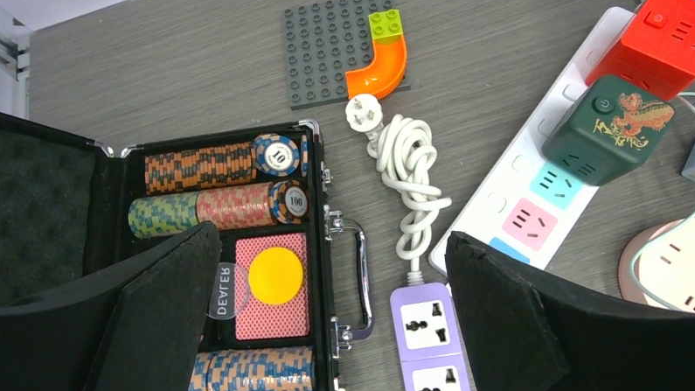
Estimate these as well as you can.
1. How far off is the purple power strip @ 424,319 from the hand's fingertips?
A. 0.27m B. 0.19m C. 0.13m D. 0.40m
B.
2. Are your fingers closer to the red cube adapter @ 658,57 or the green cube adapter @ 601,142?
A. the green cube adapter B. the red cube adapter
A.
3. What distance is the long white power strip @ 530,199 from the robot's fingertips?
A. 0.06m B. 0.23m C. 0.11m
B.
